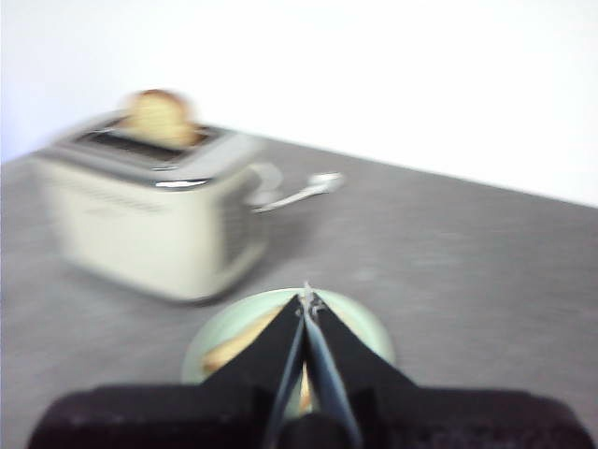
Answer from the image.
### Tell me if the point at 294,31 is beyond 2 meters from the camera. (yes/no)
No

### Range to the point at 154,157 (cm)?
45.9 centimeters

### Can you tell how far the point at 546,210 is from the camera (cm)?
69.6 centimeters

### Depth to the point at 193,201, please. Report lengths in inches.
17.1 inches

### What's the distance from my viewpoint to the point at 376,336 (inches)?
18.3 inches

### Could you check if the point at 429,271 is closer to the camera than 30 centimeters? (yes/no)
No

